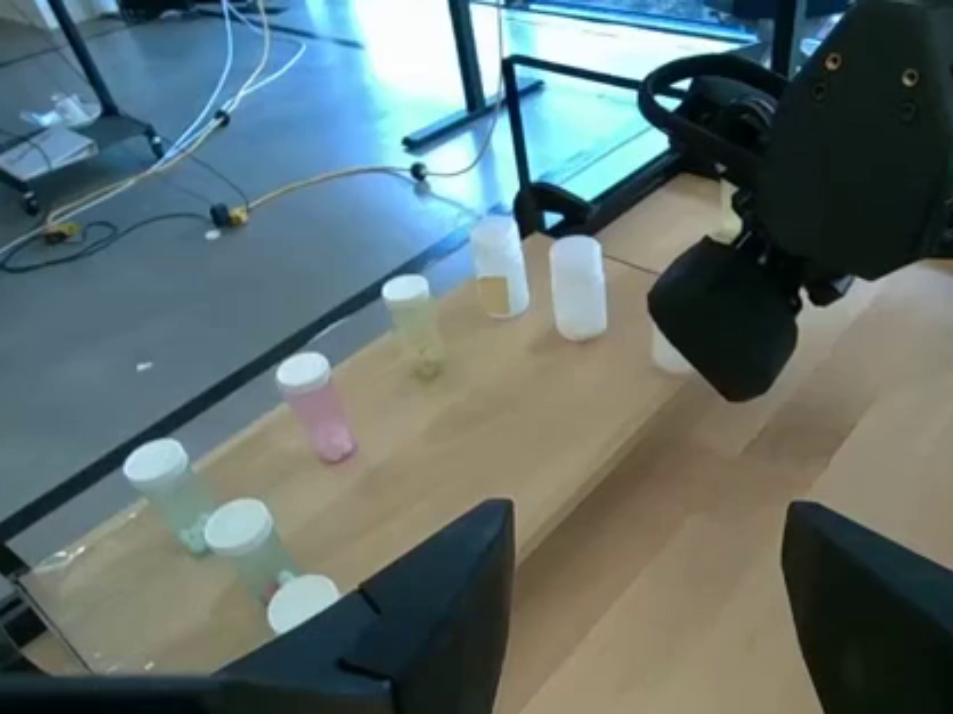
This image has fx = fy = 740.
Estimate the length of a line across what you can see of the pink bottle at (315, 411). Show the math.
Actual size ~ 6.4 cm
Endpoints: (297, 354), (331, 461)
Size in pixels = sqrt((331 - 297)**2 + (461 - 354)**2) = 112 px
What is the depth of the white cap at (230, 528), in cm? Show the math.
Actual size ~ 2.7 cm
Endpoints: (206, 528), (272, 528)
Size in pixels = 272 - 206 = 66 px
Depth = focal length * actual size / size in pixels = 740 * 2.7 / 66 = 30.3 cm
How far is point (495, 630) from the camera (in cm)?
9.4
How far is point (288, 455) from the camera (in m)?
0.42
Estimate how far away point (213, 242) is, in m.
2.47
